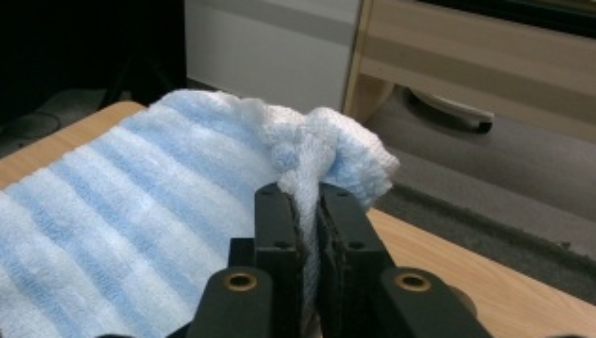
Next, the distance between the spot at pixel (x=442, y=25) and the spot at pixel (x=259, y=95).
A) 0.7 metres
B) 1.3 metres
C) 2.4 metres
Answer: A) 0.7 metres
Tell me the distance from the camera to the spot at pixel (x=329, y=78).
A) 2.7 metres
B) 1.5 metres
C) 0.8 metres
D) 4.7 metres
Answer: B) 1.5 metres
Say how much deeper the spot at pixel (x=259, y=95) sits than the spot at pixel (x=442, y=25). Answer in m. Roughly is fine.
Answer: 0.4 metres
